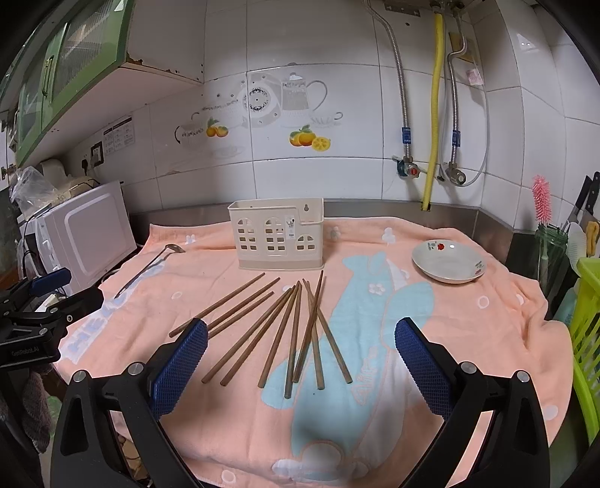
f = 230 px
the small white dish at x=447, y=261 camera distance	47 cm.
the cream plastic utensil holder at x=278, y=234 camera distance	47 cm.
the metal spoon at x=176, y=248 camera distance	57 cm.
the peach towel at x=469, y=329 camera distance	29 cm.
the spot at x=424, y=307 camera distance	36 cm.
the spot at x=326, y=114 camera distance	48 cm.
